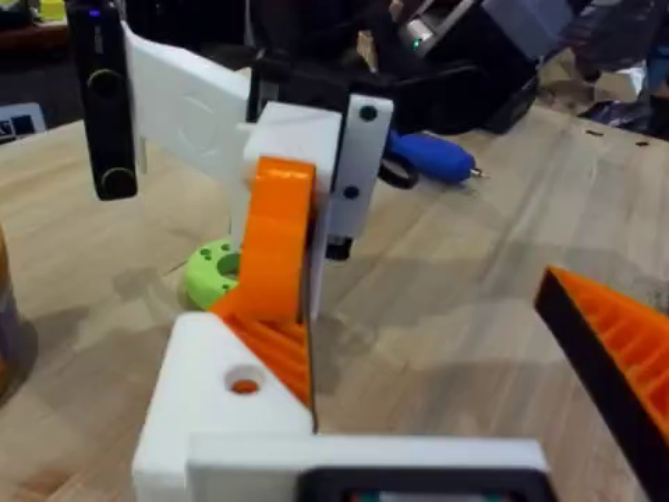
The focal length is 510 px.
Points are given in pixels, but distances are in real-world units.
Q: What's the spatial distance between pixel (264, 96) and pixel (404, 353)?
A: Approximately 9.3 inches
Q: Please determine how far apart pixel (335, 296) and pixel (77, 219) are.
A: Approximately 10.3 inches
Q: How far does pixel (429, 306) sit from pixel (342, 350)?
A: Approximately 3.9 inches
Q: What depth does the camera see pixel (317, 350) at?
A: Approximately 15.1 inches
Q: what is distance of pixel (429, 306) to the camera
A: Approximately 17.4 inches
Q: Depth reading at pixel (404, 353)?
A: Approximately 15.5 inches
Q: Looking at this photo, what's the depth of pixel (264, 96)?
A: Approximately 9.0 inches
